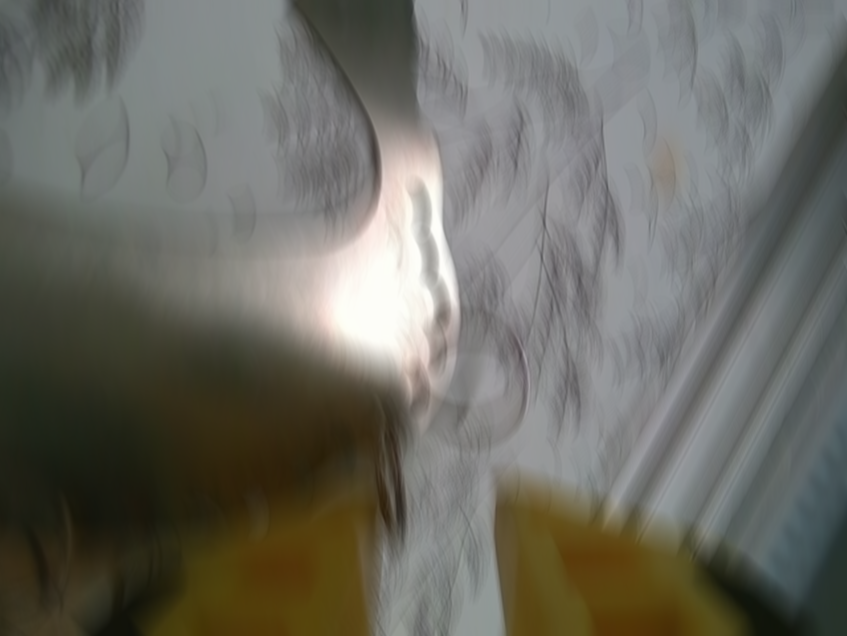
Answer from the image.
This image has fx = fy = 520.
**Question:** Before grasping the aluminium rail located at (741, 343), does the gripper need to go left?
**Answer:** No.

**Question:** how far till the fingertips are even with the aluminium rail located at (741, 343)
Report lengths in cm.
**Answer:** About 7.2cm, forward only.

